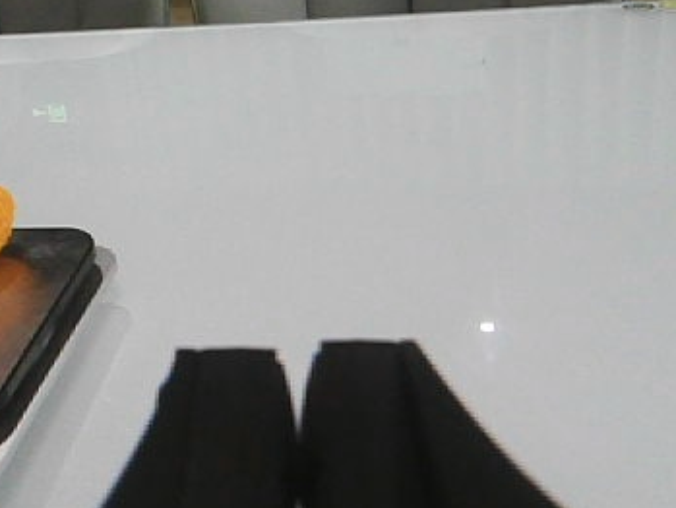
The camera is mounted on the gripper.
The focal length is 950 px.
From the viewpoint of this photo, the surface at 347,138 is 62.4 cm away.
The distance between the lens and the surface at 82,0 is 110.3 cm.
The distance from the camera to the surface at 231,396 is 10.9 cm.
In this image, the depth of the surface at 324,431 is roughly 10.4 cm.
Of the surface at 653,402 and the surface at 277,392, the camera is farther from the surface at 653,402.
The distance between the lens and the surface at 446,458 is 9.8 cm.
